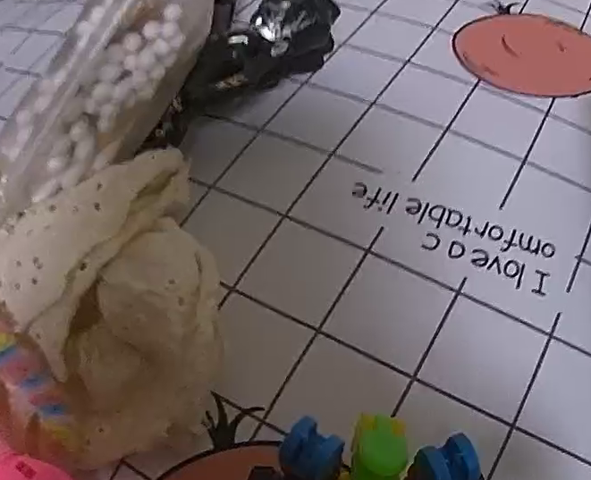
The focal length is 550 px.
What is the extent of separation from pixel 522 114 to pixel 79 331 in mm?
164

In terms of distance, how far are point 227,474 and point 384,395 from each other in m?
0.045

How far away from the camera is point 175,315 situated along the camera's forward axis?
0.128m

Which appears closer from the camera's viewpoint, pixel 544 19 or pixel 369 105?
pixel 369 105

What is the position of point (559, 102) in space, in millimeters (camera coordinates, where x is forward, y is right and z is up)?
(190, 99, 57)

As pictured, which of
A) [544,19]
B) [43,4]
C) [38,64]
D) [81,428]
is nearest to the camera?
[81,428]

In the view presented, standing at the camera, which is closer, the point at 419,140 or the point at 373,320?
the point at 373,320

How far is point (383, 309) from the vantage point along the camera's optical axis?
0.150 meters

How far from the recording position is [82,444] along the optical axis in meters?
0.124

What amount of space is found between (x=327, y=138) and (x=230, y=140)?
3.5 cm

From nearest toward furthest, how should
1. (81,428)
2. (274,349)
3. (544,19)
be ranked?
(81,428) < (274,349) < (544,19)

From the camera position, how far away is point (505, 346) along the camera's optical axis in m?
0.139

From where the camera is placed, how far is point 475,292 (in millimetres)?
149

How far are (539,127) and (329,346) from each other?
0.369 ft

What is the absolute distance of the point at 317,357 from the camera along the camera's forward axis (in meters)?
0.145

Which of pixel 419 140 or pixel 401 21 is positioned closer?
pixel 419 140

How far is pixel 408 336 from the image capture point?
14.4cm

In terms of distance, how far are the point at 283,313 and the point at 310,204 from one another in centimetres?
3.9

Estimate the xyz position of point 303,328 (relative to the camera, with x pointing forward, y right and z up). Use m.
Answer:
(0.150, 0.002, -0.024)

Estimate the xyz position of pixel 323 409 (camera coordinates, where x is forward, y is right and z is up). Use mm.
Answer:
(136, 7, -43)

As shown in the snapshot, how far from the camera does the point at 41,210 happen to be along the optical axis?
0.130 meters

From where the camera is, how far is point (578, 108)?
188mm

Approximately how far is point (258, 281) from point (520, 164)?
0.095m
